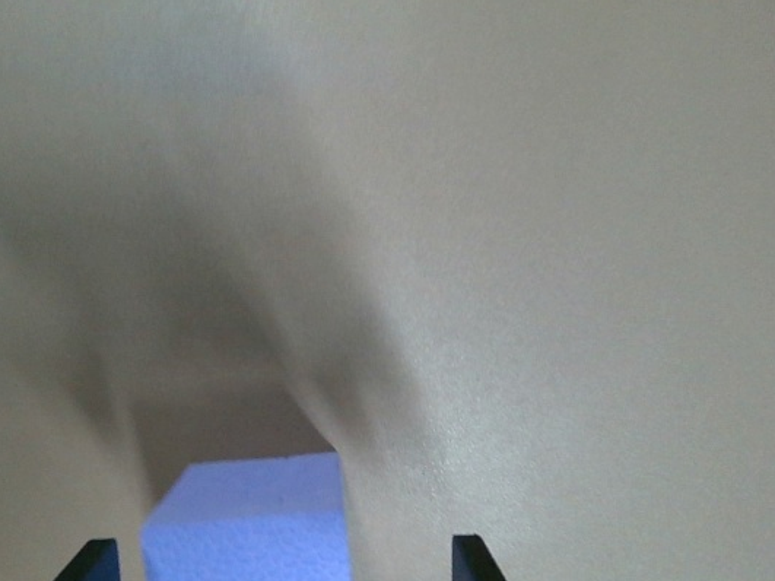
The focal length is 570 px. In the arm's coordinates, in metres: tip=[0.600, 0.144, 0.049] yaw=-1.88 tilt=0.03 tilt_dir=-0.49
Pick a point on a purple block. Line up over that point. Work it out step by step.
Purple block: at (250, 571)
Going straight down, the gripper lands at: (287, 543)
Gap right in the picture ~ -0.010 m
Gap up in the picture ~ -0.003 m
Picture right, in the arm's axes = (cos(yaw), sin(yaw)) = (cos(-1.88), sin(-1.88)) = (-0.304, -0.953)
Picture up, in the arm's axes = (-sin(yaw), cos(yaw)) = (0.953, -0.304)
Move = gap right * picture right + gap up * picture up = -0.010 * (-0.304, -0.953) + (-0.003) * (0.953, -0.304) = (0.000, 0.010) m
Target = tip + move = (0.600, 0.144) + (0.000, 0.010) = (0.600, 0.154) m
Length of the move = sqrt(0.000**2 + 0.010**2) = 0.010 m
Lined up before moving (within 0.02 m)? 0.010 < 0.02, so yes
